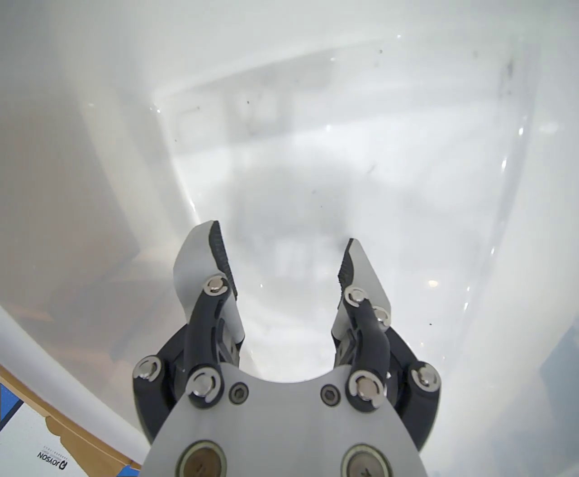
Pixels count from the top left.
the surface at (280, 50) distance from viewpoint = 9 cm
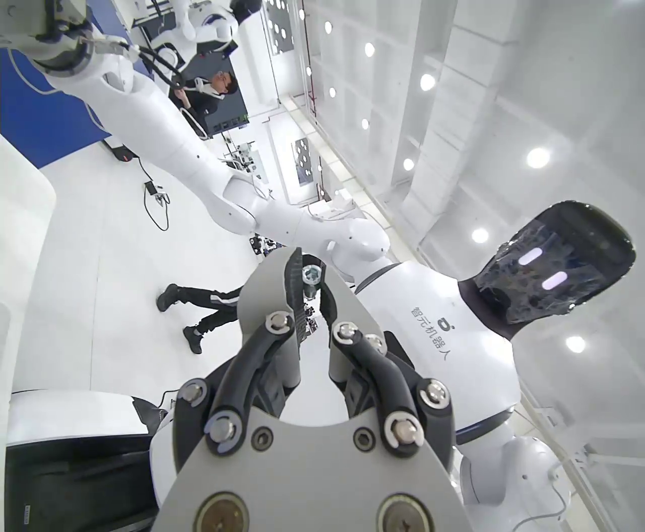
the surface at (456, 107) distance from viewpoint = 398 cm
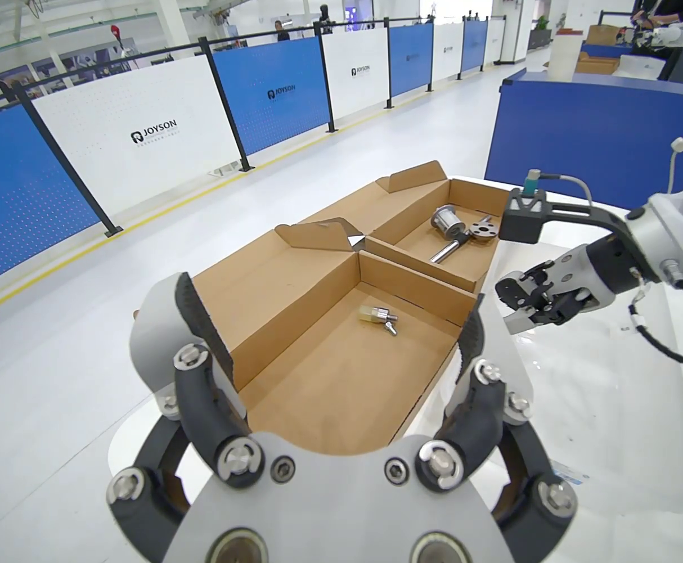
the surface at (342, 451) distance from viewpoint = 29 cm
